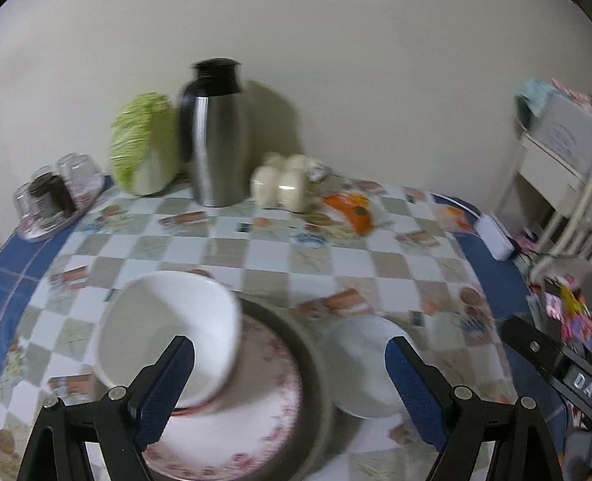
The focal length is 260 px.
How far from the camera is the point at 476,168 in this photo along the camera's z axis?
1.877 ft

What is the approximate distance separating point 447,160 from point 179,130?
604 millimetres

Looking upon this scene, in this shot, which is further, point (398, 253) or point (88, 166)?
point (88, 166)

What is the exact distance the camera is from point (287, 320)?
25.7 centimetres

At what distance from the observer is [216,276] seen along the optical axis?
35.9 cm

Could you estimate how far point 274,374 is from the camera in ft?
0.748

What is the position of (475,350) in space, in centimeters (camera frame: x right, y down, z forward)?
(27.2, 15.6, 29.9)

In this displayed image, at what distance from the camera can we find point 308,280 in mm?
373

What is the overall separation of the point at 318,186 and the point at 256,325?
327mm

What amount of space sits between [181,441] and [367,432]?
19.2 cm

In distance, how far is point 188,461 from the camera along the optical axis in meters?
0.147

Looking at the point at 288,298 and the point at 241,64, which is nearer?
the point at 288,298

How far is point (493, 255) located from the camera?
1.548ft

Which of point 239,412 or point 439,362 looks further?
point 439,362

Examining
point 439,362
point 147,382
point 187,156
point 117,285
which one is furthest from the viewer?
point 187,156

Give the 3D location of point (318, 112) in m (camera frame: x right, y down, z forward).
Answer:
(0.050, -0.277, 0.515)

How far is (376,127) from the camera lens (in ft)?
1.742

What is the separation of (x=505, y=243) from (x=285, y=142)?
54.4 cm

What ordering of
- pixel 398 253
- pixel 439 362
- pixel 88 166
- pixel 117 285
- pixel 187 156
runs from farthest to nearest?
pixel 88 166, pixel 398 253, pixel 187 156, pixel 117 285, pixel 439 362

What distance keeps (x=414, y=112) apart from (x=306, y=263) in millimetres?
430

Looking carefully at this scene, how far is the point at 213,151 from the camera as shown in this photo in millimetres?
427

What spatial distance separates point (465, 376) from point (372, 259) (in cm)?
23.9

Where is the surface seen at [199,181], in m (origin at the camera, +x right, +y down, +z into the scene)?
(-0.180, -0.114, 0.462)
